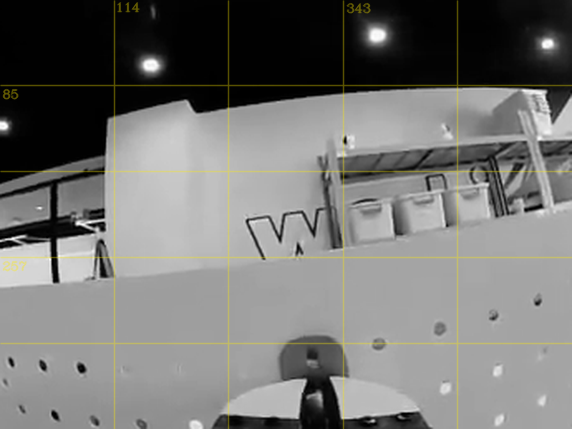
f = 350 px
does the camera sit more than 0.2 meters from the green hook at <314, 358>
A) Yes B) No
B) No
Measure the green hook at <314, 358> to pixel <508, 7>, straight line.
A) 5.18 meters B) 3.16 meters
B) 3.16 meters
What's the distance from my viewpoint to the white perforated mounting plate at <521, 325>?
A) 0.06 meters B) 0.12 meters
B) 0.12 meters
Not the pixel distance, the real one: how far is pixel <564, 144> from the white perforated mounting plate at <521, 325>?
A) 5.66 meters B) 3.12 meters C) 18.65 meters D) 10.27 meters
B) 3.12 meters
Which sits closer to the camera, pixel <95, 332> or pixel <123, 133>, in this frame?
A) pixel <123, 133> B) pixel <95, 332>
B) pixel <95, 332>
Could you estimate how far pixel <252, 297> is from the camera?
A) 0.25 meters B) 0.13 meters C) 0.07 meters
B) 0.13 meters
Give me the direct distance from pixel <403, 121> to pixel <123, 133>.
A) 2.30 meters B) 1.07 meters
A) 2.30 meters
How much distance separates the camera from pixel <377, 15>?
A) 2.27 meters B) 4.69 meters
A) 2.27 meters
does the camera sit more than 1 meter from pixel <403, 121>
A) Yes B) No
A) Yes
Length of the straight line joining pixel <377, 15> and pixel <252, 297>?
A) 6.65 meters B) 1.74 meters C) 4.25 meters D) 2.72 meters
D) 2.72 meters
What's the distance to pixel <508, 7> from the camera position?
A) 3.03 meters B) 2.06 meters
B) 2.06 meters
